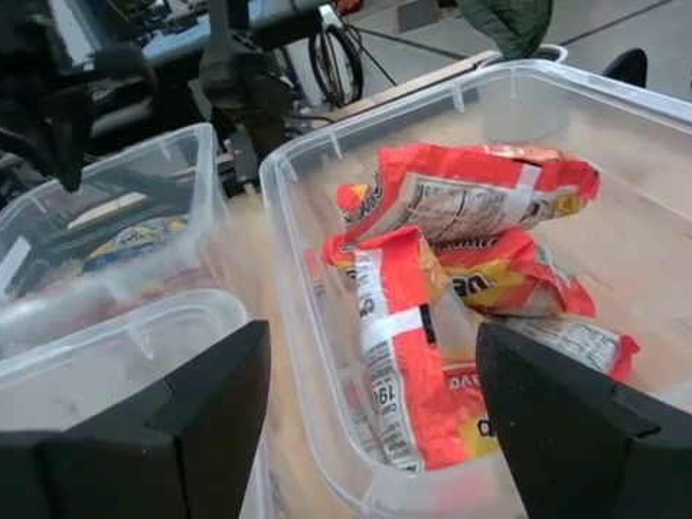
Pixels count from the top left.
point 384,411 depth from viewpoint: 162 millimeters
more distant: point 170,315 or point 330,201: point 330,201
farther from lens, point 591,488 or point 248,120: point 248,120
lens-to-point 424,485 distance: 120 millimeters
point 453,149 / point 248,120 distance: 459 millimeters
